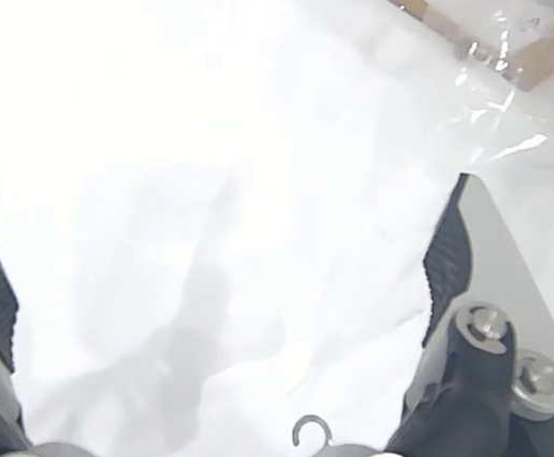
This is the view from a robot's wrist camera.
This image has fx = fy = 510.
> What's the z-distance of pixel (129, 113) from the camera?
Approximately 26.2 centimeters.
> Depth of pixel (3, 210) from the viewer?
Approximately 23.2 centimeters.
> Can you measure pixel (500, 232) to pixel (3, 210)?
Approximately 21.4 centimeters.
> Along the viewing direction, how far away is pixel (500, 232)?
Approximately 11.1 centimeters.
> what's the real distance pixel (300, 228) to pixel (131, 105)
Approximately 11.2 centimeters.
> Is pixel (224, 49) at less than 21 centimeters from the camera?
No.
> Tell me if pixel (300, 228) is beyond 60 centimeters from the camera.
No.
